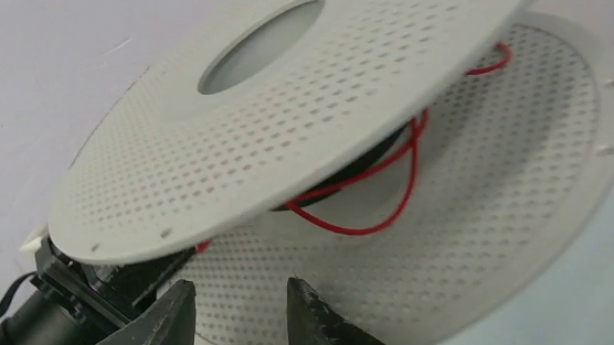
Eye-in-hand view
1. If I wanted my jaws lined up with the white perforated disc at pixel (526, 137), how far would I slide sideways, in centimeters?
9 cm to the right
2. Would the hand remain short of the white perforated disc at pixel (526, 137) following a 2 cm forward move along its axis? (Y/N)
Y
